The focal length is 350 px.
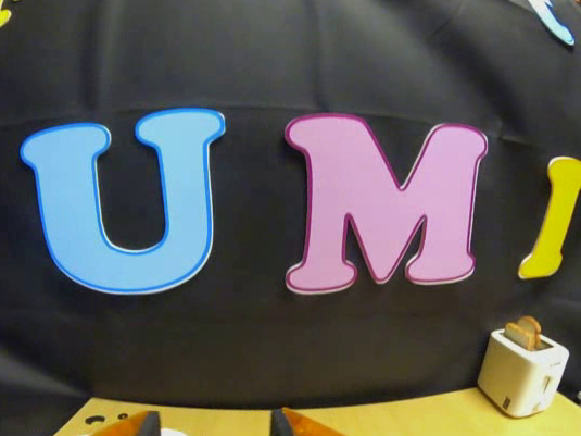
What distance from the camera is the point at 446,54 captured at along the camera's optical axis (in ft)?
1.598

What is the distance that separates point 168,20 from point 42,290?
0.576 meters

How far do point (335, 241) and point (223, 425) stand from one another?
1.622 ft

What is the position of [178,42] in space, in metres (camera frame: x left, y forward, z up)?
(0.154, 0.458, 0.315)

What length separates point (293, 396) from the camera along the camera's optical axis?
0.633m

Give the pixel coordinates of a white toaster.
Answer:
[522,369]

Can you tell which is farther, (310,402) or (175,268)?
(310,402)

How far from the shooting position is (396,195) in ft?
1.720

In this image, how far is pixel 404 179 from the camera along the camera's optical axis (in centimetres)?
52.0

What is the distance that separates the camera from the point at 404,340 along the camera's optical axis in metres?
0.618

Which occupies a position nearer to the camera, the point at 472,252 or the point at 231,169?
the point at 231,169

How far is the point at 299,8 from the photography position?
0.469 meters

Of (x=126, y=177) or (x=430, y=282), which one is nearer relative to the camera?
(x=126, y=177)

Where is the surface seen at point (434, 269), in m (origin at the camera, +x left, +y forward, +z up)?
(-0.256, 0.566, -0.092)

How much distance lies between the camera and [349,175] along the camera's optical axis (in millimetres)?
510

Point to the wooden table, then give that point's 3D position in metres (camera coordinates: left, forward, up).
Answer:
[390, 434], at (-0.238, 0.570, -0.487)

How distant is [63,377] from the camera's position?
555 millimetres

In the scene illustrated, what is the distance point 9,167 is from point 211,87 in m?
0.373

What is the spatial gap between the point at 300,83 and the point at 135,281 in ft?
1.414
